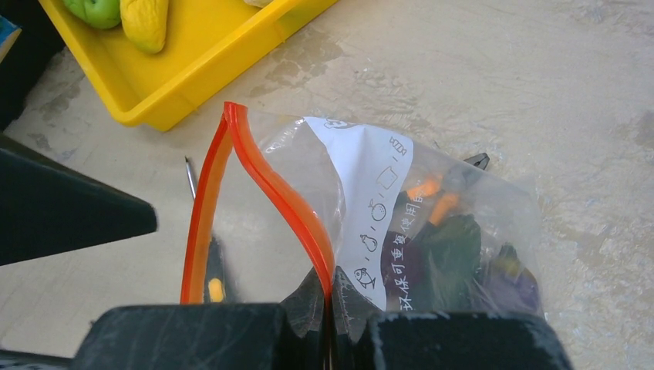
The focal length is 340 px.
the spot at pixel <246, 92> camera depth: 37.9 centimeters
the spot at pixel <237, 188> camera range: 35.3 centimeters
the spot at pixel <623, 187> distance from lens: 30.4 centimeters
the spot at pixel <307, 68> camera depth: 37.5 centimeters
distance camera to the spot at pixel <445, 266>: 26.7 centimeters
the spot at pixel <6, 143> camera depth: 13.4 centimeters
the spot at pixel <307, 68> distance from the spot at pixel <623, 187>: 33.2 centimeters
